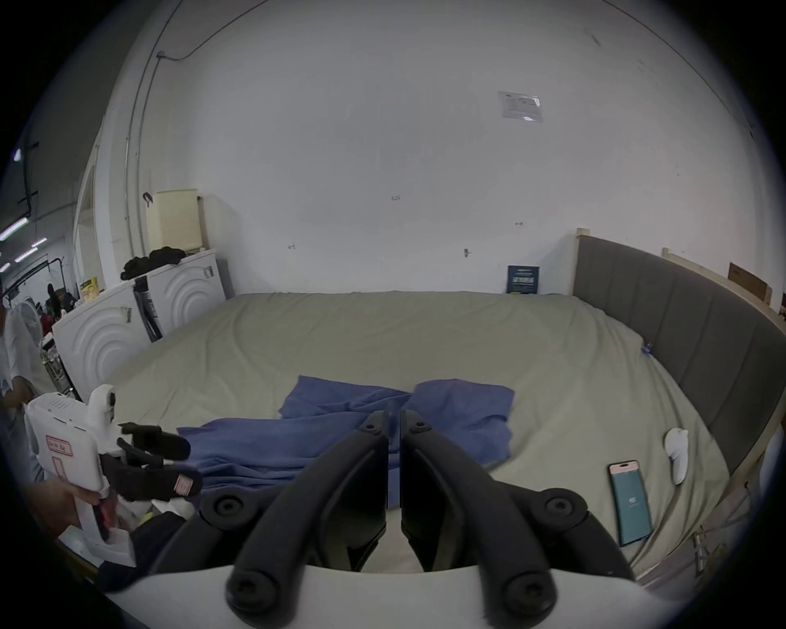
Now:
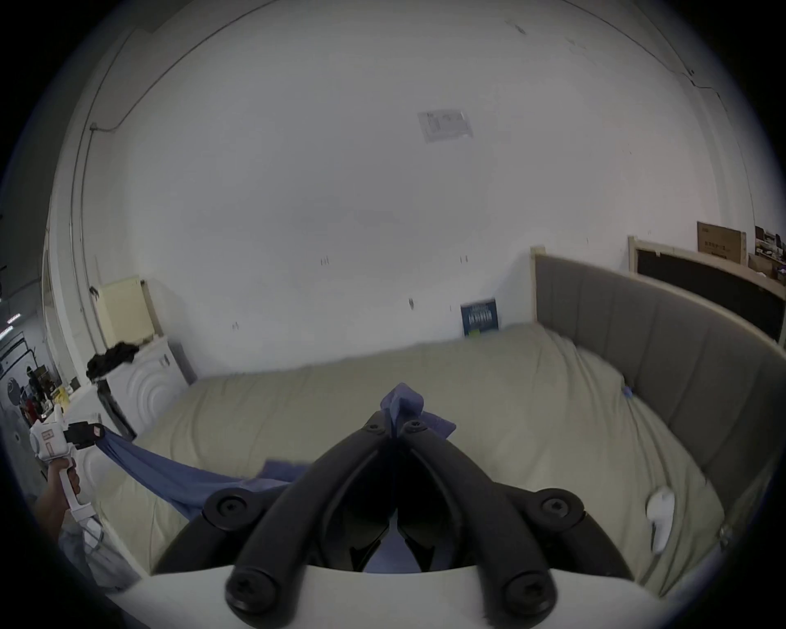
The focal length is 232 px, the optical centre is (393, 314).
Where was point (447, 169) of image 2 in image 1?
[516, 144]
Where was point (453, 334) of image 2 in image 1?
[497, 290]
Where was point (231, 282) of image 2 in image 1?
[297, 204]
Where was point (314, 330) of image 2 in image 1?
[370, 260]
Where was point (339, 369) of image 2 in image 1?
[390, 296]
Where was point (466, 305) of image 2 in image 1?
[513, 266]
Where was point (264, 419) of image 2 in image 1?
[314, 322]
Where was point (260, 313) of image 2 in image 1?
[321, 237]
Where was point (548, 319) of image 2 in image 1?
[583, 291]
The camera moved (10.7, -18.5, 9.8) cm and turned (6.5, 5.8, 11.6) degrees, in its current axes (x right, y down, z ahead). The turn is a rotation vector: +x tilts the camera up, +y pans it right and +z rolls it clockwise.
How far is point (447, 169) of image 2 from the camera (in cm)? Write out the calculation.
In image 1: (516, 144)
Lens distortion: too large to triangulate
Depth by eye ~ 88.5 cm
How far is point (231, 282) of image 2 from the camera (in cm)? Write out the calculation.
In image 1: (297, 204)
Lens distortion: too large to triangulate
Depth by eye ~ 103.8 cm
